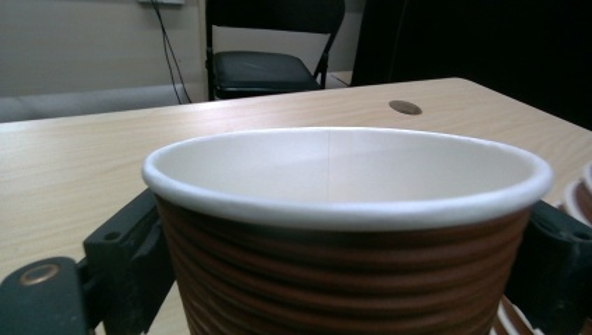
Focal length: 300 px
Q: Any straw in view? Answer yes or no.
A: no
